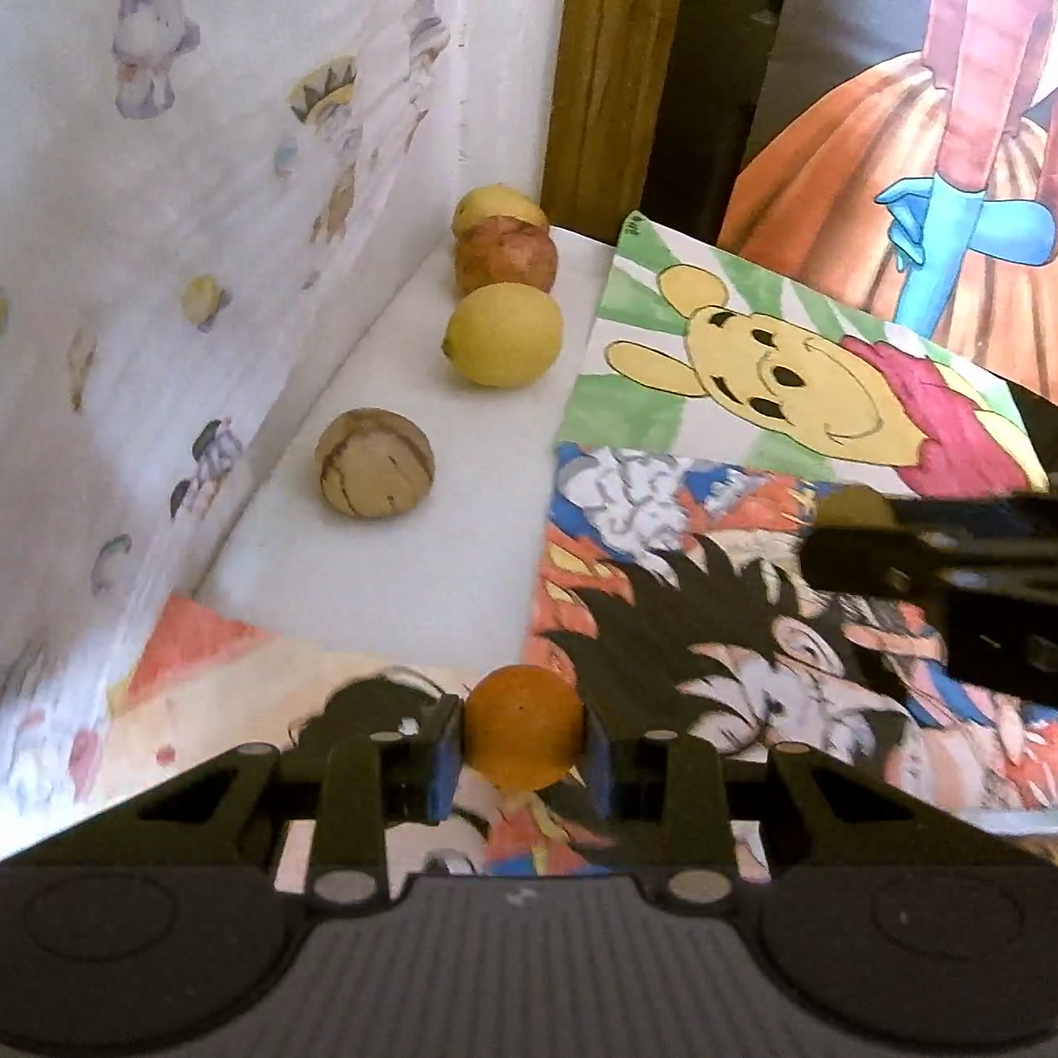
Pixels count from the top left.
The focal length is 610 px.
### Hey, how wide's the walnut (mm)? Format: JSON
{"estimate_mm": 49}

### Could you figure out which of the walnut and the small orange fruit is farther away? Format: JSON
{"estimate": "walnut"}

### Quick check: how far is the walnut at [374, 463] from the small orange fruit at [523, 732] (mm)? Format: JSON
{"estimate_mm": 135}

